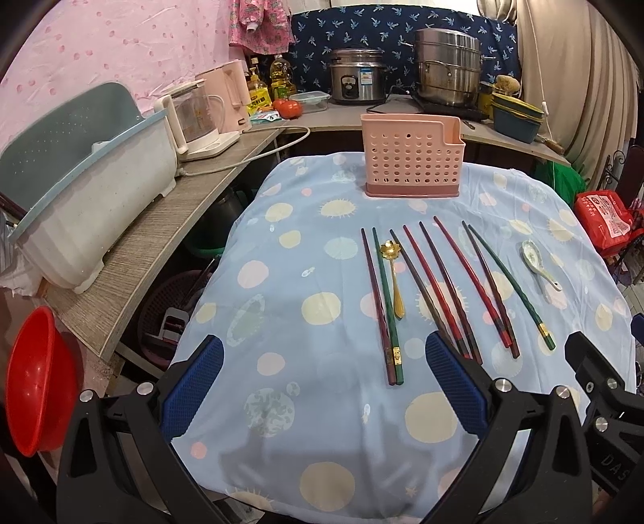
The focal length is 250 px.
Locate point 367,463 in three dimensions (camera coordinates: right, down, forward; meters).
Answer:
(0.040, 0.179, 0.163)

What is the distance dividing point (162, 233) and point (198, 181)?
0.172 m

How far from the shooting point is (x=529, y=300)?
244 millimetres

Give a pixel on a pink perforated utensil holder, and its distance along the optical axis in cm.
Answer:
(412, 161), 38.5 cm

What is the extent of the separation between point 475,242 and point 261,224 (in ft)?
1.179

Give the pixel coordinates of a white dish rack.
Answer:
(88, 201)

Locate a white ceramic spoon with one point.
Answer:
(537, 262)

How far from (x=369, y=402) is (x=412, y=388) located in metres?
0.044

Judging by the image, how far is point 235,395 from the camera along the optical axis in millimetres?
220

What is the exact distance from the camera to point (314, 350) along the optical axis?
0.834ft

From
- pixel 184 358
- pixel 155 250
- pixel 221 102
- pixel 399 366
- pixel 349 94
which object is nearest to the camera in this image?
pixel 399 366

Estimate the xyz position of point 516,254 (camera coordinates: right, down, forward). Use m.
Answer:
(0.304, -0.010, 0.302)

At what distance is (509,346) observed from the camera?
215 millimetres

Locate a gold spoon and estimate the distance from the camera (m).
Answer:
(394,278), 0.311 m

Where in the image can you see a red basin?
(36,383)

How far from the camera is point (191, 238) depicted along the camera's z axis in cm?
67.5

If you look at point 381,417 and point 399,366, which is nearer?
point 381,417

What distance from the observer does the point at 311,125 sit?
732 millimetres

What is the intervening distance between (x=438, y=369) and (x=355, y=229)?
30.8 centimetres

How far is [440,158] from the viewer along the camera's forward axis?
1.223 ft

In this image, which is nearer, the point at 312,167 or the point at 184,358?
the point at 184,358

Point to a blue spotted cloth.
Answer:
(306, 306)

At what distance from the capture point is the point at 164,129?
376 mm
